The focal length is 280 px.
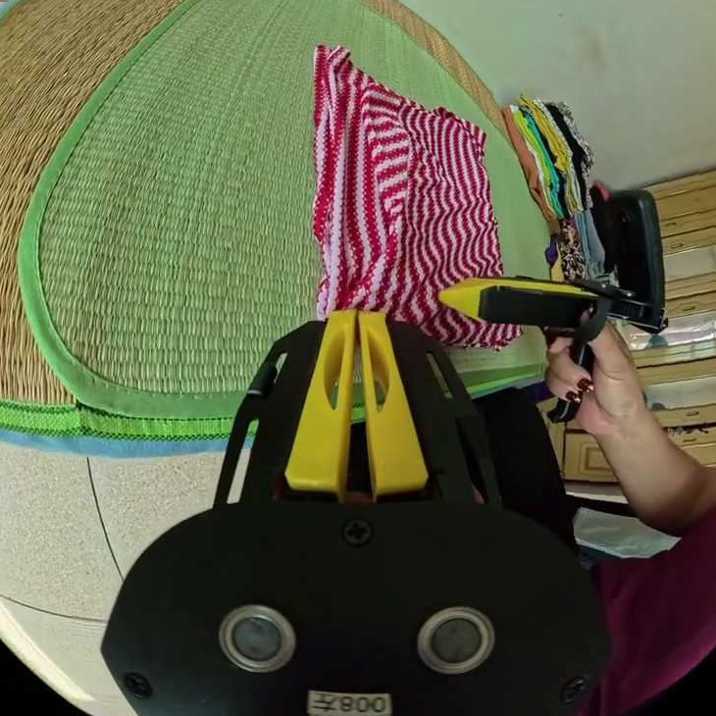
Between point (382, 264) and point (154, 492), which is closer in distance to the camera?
point (382, 264)

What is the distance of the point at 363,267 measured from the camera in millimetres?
258

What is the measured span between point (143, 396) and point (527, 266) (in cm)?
88.1

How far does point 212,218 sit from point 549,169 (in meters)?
1.209

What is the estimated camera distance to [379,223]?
0.893 feet

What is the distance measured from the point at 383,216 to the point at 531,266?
0.682 m

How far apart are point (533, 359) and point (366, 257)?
22.30 inches

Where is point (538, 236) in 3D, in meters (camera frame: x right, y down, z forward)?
(0.695, -0.443, 0.852)

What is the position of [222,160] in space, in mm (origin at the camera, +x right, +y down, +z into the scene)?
(-118, -165, 180)

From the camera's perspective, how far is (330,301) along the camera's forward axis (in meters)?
0.234

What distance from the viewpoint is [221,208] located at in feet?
0.602

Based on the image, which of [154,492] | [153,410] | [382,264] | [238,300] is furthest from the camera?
[154,492]

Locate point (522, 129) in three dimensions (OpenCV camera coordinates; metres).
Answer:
(0.719, -0.956, 0.796)

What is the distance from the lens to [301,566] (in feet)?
0.151

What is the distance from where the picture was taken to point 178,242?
0.162 meters

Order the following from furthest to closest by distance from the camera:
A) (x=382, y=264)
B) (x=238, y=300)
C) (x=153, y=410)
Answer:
(x=382, y=264) > (x=238, y=300) > (x=153, y=410)

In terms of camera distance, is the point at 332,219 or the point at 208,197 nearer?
the point at 208,197

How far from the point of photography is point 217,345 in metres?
0.181

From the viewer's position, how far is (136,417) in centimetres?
14.2

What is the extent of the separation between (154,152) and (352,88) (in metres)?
0.289

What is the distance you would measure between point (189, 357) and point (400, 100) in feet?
1.473

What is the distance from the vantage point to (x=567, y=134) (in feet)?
2.168
